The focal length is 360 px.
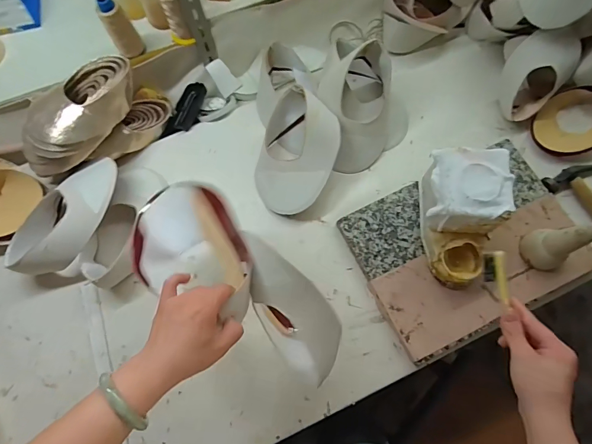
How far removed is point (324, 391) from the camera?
1.999 ft

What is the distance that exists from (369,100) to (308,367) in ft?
1.726

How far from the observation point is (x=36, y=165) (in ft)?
2.207

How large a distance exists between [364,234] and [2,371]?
0.674 metres

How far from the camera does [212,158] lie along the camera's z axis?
0.740 metres

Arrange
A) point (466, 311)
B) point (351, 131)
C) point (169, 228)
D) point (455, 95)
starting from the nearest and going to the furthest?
point (169, 228), point (466, 311), point (351, 131), point (455, 95)

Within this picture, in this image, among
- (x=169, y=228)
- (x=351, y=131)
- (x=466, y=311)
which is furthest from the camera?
(x=351, y=131)

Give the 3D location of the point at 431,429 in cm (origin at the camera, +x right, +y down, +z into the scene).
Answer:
(30.3, 46.2, 80.7)

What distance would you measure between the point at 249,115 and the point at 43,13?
0.490 m

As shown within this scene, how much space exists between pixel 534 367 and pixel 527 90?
0.585 m

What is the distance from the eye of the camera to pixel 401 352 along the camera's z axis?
0.618 meters

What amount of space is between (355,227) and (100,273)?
448mm

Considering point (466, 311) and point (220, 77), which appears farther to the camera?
point (220, 77)

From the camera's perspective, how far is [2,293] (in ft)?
2.185

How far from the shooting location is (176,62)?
0.778 m

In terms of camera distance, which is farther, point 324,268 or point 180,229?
point 324,268

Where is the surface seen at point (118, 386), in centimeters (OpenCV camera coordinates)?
(-17.2, 15.9, 35.0)

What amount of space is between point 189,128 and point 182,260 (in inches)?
11.12

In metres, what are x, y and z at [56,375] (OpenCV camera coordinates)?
(-0.400, 0.257, 0.605)

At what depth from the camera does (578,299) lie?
4.126ft

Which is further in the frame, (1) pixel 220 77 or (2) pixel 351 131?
(1) pixel 220 77

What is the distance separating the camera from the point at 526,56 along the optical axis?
0.666m

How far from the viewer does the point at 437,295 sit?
627mm
